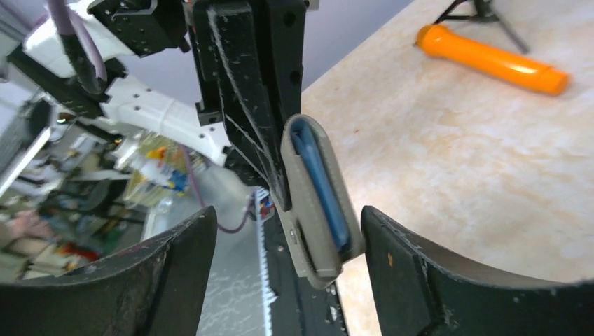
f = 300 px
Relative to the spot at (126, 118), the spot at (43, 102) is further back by 13.4 centimeters.
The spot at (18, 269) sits 272.4 centimeters from the camera.
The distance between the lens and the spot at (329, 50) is 72.2 centimeters.
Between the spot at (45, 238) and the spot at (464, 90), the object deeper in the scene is the spot at (45, 238).
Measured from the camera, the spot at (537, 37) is 40.2 centimeters away.
